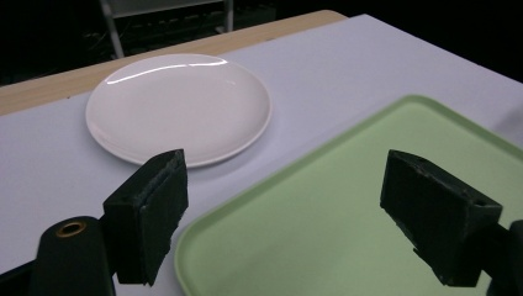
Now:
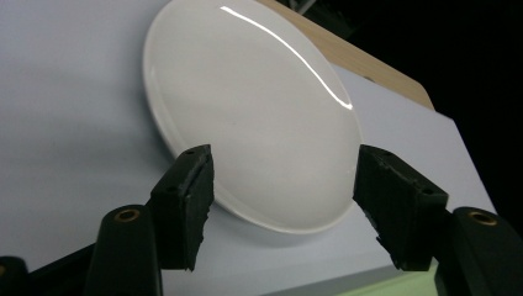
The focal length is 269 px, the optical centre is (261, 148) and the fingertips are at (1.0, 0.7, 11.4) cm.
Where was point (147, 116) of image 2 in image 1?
[108, 154]
